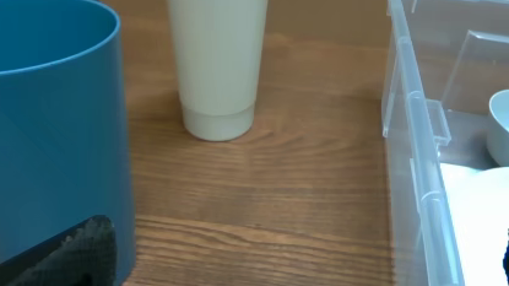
(1) Between the plate seen at x=507, y=197 and the image centre, which has the smaller pixel x-coordinate, the object or the centre?
(1) the object (2) the centre
Solution: 2
(2) Where should a robot be, right or left of the plate seen at x=507, y=197, to push it away from the side edge of the picture it's nearest?
(1) right (2) left
Solution: 1
